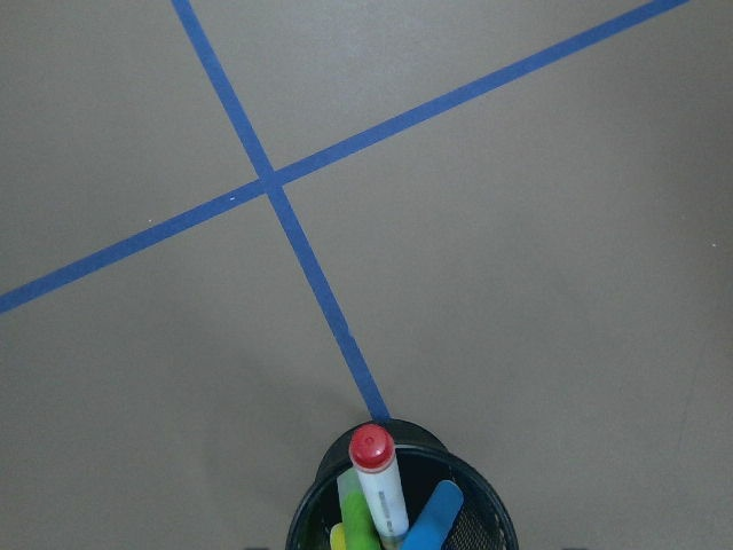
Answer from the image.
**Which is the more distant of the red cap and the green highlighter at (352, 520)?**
green highlighter

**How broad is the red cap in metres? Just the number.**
0.015

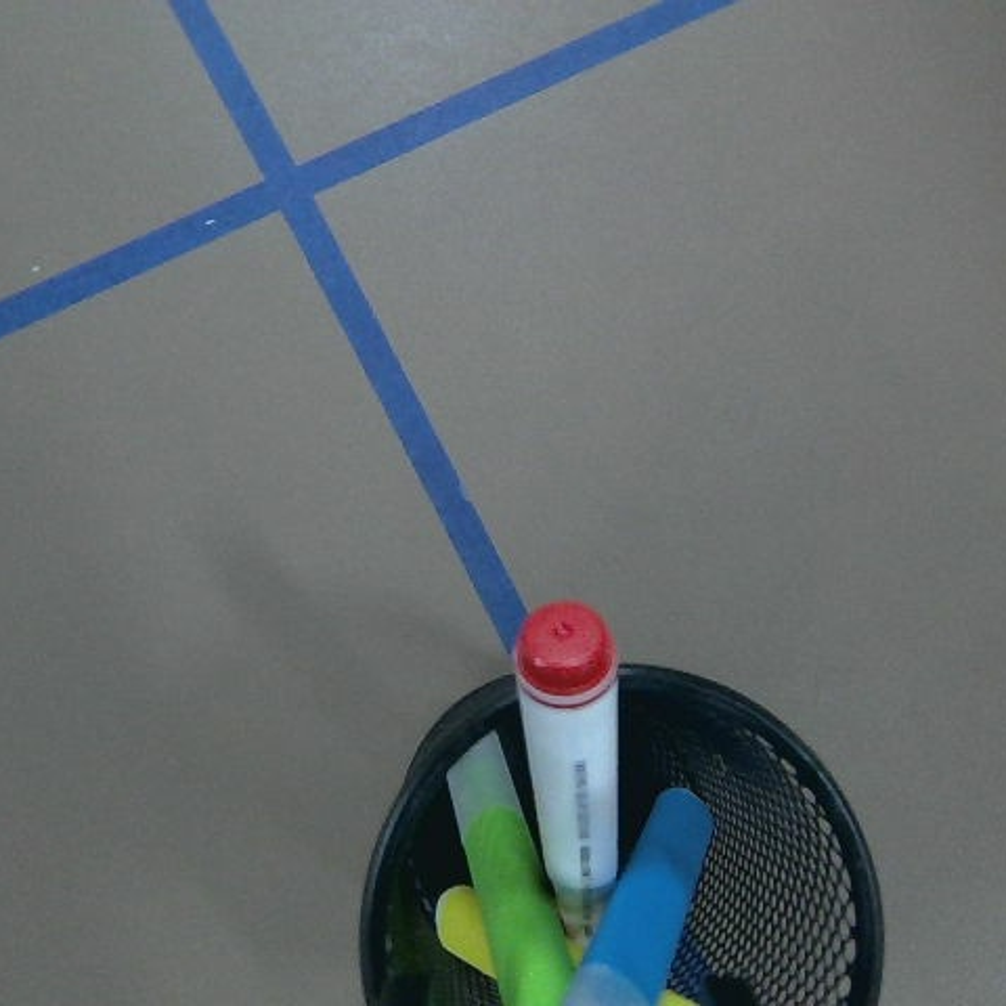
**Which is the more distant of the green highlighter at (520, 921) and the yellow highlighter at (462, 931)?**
yellow highlighter

